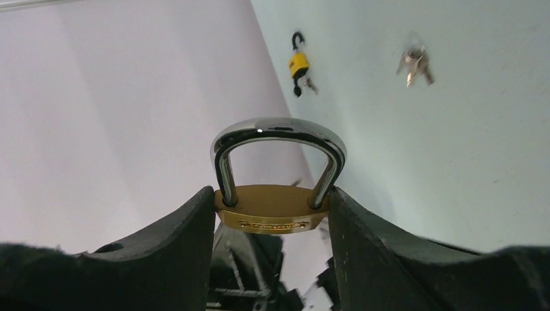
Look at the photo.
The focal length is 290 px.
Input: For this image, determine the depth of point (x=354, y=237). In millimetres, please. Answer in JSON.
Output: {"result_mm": 95}
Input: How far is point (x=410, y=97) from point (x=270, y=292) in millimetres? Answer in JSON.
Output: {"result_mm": 308}
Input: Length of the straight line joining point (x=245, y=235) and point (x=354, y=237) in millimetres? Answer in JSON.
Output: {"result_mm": 141}
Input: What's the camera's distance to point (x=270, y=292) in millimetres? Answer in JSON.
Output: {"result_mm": 247}
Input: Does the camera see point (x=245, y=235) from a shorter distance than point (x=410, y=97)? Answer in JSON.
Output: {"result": true}
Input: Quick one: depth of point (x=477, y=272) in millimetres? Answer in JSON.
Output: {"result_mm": 43}
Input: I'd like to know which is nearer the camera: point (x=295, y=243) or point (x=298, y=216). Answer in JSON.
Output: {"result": "point (x=298, y=216)"}
